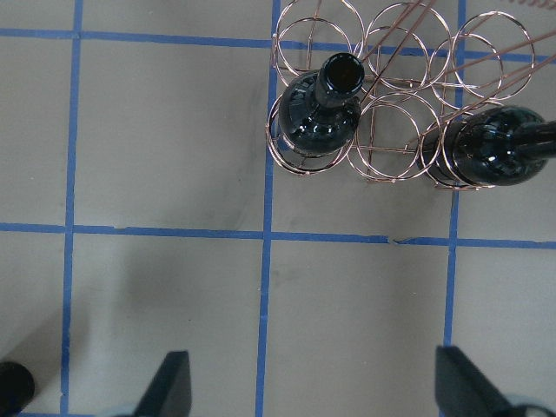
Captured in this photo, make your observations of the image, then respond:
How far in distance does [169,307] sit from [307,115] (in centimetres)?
31.5

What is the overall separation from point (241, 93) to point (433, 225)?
29.5 cm

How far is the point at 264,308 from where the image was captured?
1.668 ft

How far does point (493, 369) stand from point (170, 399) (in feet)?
1.747

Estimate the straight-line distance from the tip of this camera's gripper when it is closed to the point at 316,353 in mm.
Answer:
377

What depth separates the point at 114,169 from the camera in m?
0.496

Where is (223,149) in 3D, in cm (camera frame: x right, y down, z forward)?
(-7.4, -7.0, 50.1)

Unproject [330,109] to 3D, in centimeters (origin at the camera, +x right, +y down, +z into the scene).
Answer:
(3.6, -7.4, 30.8)

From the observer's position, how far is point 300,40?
0.500 m

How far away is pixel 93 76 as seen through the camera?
0.492 meters

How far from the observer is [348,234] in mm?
510

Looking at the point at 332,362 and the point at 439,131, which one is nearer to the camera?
the point at 439,131

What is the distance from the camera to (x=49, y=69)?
19.27 inches

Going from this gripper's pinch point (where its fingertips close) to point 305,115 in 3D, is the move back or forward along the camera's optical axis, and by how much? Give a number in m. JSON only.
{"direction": "forward", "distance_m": 0.165}

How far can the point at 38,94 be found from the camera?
49.0 centimetres

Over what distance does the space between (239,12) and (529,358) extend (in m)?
0.580

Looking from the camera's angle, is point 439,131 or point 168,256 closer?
point 439,131

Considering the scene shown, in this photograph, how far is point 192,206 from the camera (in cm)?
50.1

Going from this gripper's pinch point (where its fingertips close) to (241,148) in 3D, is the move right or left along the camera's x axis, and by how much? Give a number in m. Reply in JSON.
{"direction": "left", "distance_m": 0.063}

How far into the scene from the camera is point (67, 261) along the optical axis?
497 millimetres

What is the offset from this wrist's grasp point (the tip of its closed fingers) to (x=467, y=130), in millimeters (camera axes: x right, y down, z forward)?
(163, -131, 217)

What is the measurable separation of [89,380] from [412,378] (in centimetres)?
41.0

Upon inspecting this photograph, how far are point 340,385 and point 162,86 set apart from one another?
0.440 m

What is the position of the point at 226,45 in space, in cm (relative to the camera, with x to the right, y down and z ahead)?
(-7.1, -19.9, 49.7)

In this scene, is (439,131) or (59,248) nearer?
(439,131)
